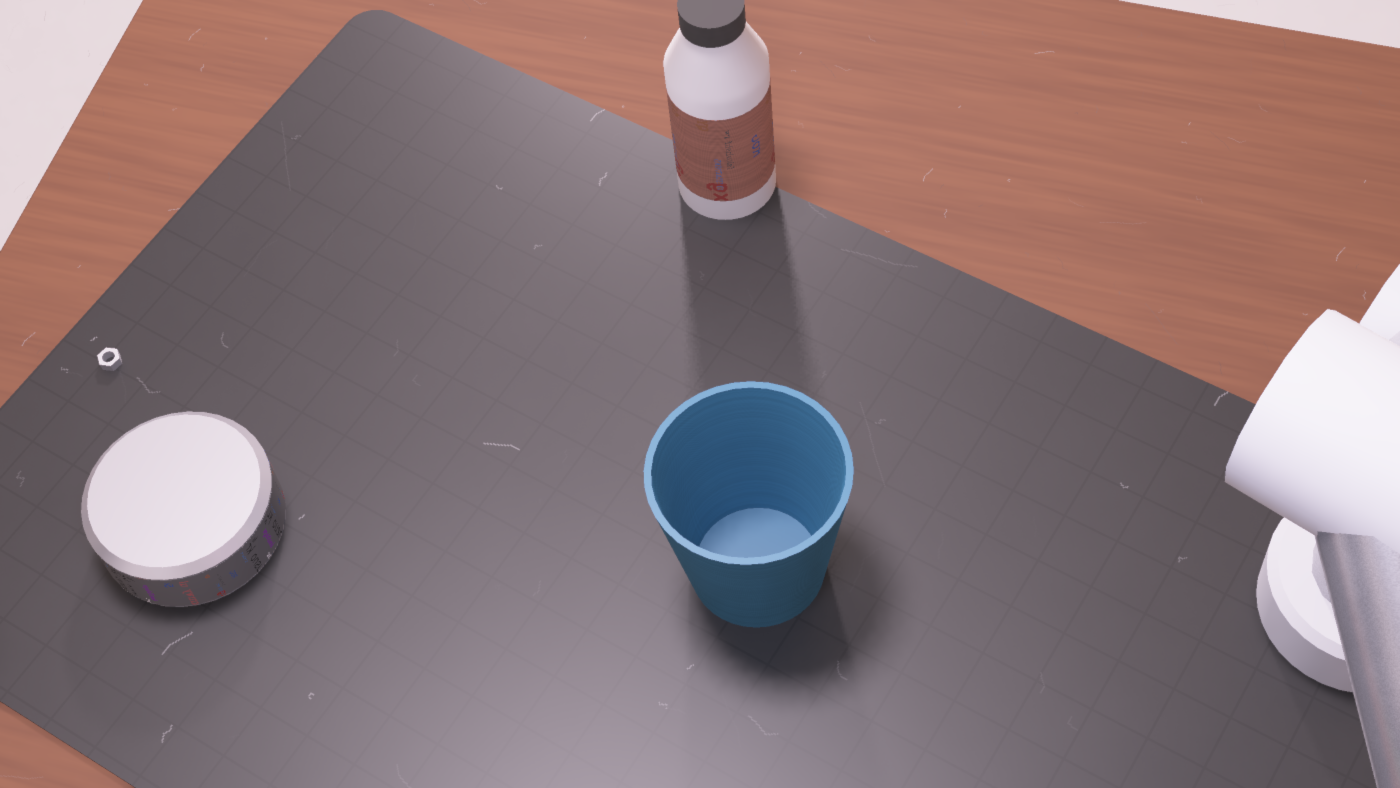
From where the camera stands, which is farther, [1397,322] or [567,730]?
[567,730]

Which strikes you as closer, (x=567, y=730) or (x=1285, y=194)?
(x=567, y=730)

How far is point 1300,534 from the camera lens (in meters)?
0.864

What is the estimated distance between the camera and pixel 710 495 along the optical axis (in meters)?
0.905

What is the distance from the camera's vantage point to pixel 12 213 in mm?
2087

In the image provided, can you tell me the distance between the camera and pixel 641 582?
0.912 metres

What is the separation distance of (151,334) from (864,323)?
1.128 feet

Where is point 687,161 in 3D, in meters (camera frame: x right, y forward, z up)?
(-0.006, 0.984, 0.111)

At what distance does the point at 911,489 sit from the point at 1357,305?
0.757ft

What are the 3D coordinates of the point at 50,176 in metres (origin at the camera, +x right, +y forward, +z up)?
(-0.332, 1.058, 0.111)

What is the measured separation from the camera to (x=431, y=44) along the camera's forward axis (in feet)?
3.561

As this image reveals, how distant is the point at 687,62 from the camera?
36.64 inches

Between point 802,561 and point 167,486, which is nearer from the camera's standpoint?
point 802,561

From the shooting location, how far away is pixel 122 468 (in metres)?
0.920

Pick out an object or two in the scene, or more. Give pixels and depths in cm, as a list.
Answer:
- cup (750,497): 91.7 cm
- nut (107,355): 99.3 cm

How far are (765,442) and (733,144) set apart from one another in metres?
0.158

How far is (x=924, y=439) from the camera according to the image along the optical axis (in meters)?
0.940

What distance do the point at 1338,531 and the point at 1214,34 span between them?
49.2 centimetres
